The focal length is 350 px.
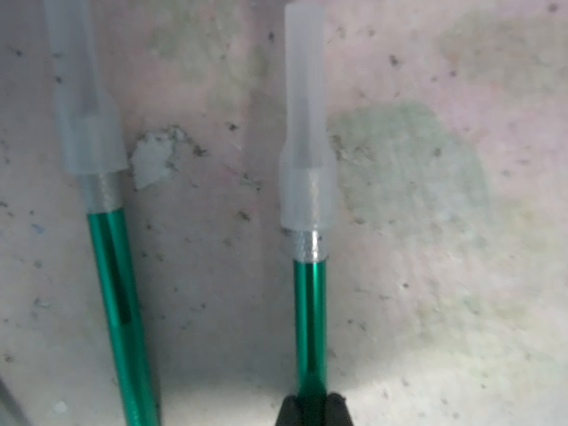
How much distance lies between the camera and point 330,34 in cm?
7.4

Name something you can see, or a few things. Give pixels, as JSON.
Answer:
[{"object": "green carving knife", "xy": [311, 317]}, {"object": "whitish protective cap", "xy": [307, 131]}]

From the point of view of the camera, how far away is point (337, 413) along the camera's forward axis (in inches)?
3.34

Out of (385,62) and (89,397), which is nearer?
(385,62)

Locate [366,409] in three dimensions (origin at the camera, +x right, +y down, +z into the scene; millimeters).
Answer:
(25, 54, 101)

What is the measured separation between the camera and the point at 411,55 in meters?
0.074

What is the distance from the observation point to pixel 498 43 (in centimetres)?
7.3

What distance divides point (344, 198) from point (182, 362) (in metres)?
0.060

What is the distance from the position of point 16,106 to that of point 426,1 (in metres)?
0.091

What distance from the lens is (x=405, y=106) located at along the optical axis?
77 millimetres

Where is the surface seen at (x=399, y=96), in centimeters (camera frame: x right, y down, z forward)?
(2.7, -2.5, 7.7)

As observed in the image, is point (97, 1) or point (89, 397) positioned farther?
point (89, 397)

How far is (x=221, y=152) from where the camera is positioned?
8.2cm

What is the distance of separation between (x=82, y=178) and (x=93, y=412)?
0.206ft

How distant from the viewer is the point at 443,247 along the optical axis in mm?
87

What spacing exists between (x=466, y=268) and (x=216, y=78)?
7.6 cm

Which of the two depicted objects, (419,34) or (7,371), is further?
(7,371)

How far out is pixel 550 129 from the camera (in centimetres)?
7.8
